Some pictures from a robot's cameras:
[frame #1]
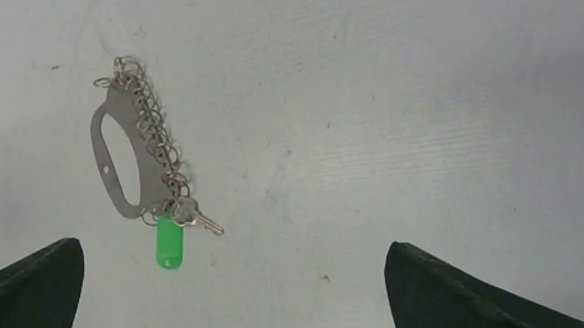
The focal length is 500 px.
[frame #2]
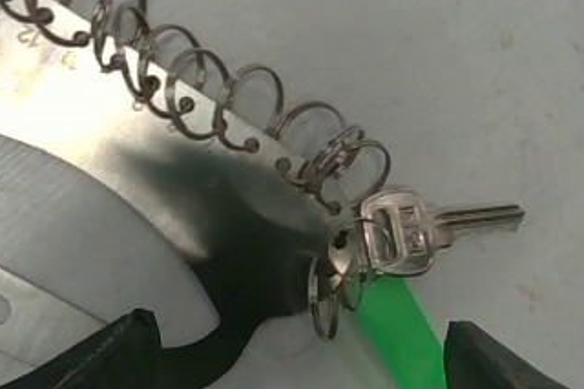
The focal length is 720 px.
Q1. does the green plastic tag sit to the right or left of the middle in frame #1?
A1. left

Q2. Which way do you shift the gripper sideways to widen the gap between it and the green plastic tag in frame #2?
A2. left

